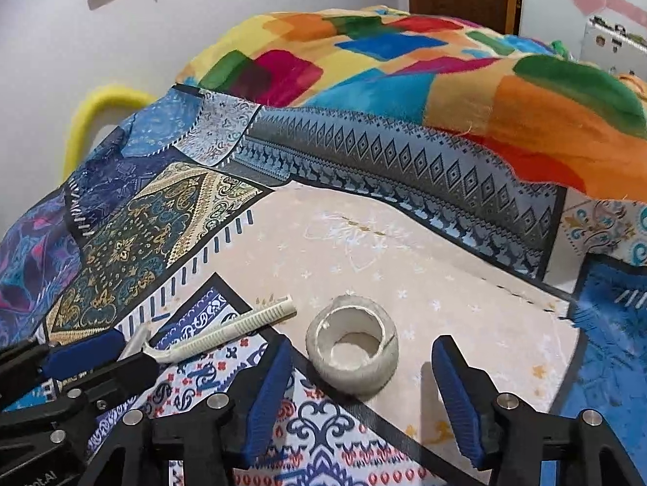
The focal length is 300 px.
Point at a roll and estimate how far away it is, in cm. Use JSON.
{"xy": [349, 316], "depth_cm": 12.6}
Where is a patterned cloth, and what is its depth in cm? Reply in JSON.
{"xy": [515, 200], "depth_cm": 18.8}
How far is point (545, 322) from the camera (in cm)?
13.4
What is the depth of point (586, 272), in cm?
17.7
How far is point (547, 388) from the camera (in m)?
0.114
